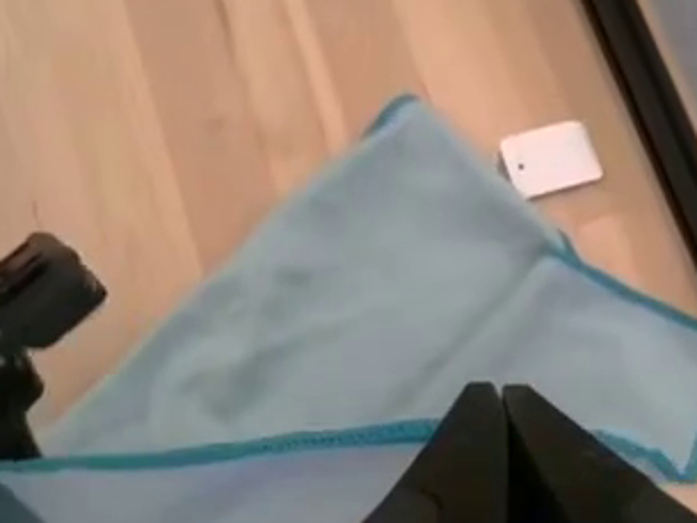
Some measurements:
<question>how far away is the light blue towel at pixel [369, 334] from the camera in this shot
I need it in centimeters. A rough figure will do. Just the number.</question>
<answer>38</answer>
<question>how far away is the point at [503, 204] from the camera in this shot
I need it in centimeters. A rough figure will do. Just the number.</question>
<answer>39</answer>
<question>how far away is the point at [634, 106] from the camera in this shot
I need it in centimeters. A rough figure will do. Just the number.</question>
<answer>40</answer>
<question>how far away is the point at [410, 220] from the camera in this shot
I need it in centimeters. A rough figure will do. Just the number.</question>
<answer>39</answer>
